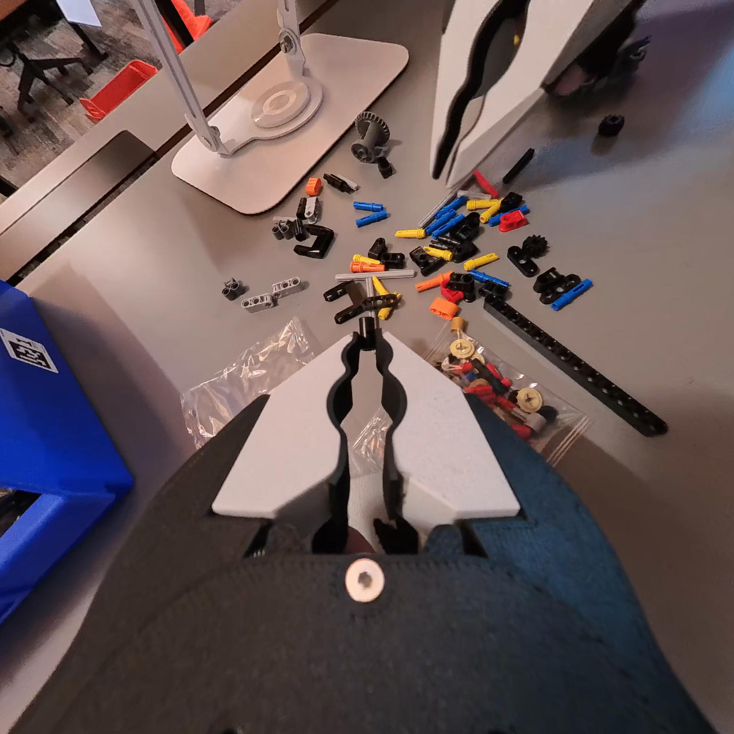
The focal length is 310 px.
Input: I'd like the distance from the camera to the tabletop near (x=159, y=222).
A: 12 in B: 25 in
Output: A: 12 in
Input: Is the spot at (x=72, y=116) at a shallower depth than the small black connector near (x=366, y=332)?
A: Yes B: No
Output: B: No
Input: What is the distance between the camera and the table near (x=635, y=496)?
A: 9 in B: 5 in
Output: B: 5 in
Input: From this vantage point, how far off is the spot at (x=310, y=214)?
A: 6 in B: 10 in
Output: B: 10 in
Input: I'm wondering how far the spot at (x=703, y=220) is from the small black connector near (x=366, y=332).
A: 8 in B: 17 in C: 12 in
Output: A: 8 in
Input: Would you say the spot at (x=500, y=496) or the spot at (x=247, y=283) is farther from the camera?
A: the spot at (x=500, y=496) B: the spot at (x=247, y=283)
Output: B: the spot at (x=247, y=283)
Input: What's the straight distance from the table near (x=635, y=496) over to the spot at (x=72, y=116)?
A: 314 in B: 71 in C: 149 in
Output: C: 149 in
Input: As seen in the photo, which lies farther from the camera: the spot at (x=382, y=431) or the spot at (x=380, y=598)?
A: the spot at (x=382, y=431) B: the spot at (x=380, y=598)
Output: A: the spot at (x=382, y=431)
